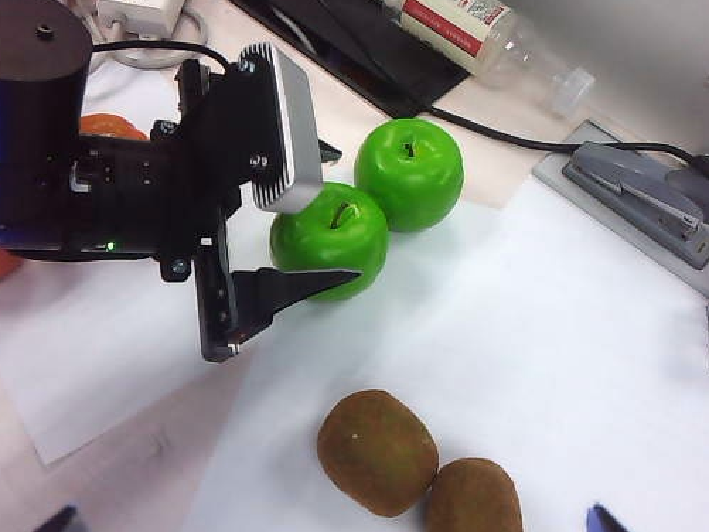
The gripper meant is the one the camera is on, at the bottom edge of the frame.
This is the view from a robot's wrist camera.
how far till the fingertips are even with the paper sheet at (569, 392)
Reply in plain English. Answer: That'd be 271mm.
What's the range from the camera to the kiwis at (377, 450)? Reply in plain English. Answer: About 354mm from the camera.
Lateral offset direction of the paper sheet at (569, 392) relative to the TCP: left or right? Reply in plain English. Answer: From what I can see, right.
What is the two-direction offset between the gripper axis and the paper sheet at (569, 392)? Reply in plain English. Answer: Move 123mm right and 226mm down.
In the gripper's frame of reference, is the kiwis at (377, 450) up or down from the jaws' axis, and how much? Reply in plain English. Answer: Move 191mm down.
